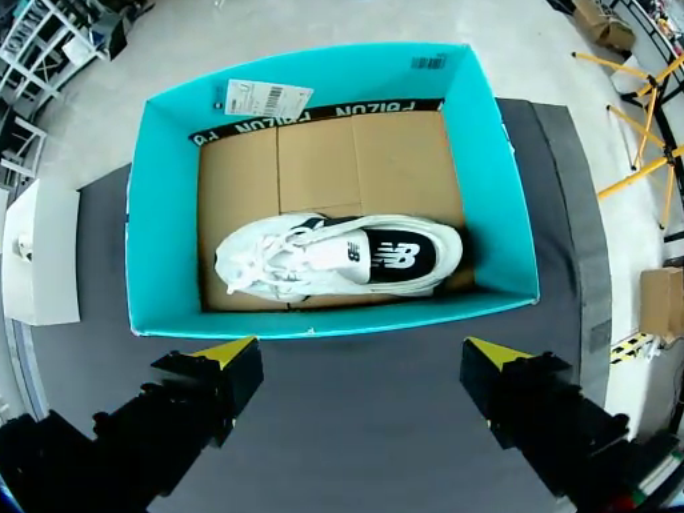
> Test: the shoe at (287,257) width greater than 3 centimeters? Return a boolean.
True
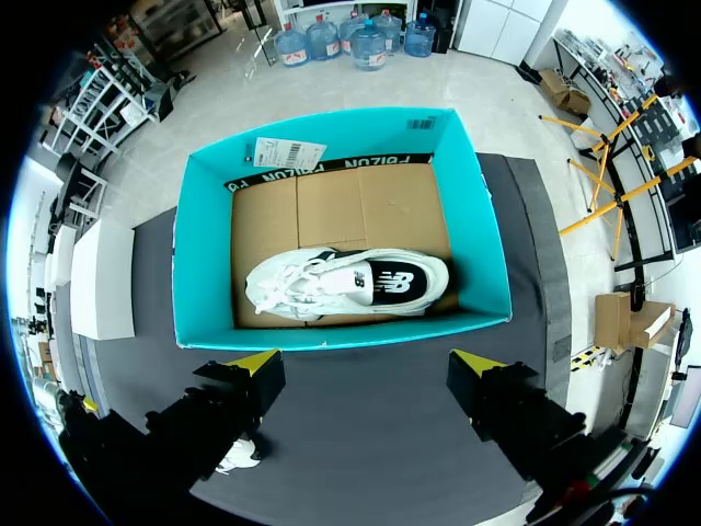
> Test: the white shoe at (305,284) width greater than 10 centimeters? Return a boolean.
False
